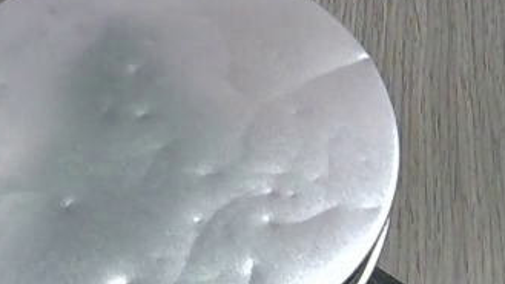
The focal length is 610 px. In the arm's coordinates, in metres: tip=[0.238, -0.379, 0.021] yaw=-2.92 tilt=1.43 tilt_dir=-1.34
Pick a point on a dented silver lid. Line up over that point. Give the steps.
Dented silver lid: pixel (152, 158)
Spot straight below the gripper: (169, 264)
Offset right in the image ≈ 0.003 m
Offset up in the image ≈ -0.010 m (as if seen from straight overhead; perspective puts the point's pixel above the landing spot)
Image right, in the arm's axes = (cos(yaw), sin(yaw)) = (cos(-2.92), sin(-2.92)) = (-0.976, -0.220)
Image up, in the arm's axes = (-sin(yaw), cos(yaw)) = (0.220, -0.976)
Move = offset right × image right + offset up × image up = 0.003 × (-0.976, -0.220) + (-0.010) × (0.220, -0.976) = (-0.005, 0.009) m
Target = tip + move = (0.238, -0.379) + (-0.005, 0.009) = (0.233, -0.370) m
Distance to move = √((-0.005)² + 0.009²) = 0.010 m
Lined up to begin with (within 0.02 m)? 0.010 < 0.02, so yes
